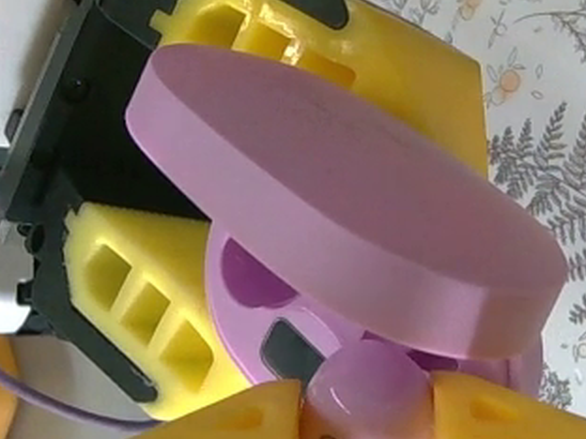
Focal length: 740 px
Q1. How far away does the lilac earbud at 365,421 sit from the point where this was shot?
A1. roughly 83 mm

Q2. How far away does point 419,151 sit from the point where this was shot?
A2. roughly 84 mm

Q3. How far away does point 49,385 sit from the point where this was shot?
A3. roughly 773 mm

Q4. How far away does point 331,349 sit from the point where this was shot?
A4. roughly 109 mm

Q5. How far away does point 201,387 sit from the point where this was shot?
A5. roughly 133 mm

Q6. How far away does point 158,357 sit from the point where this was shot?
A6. roughly 136 mm

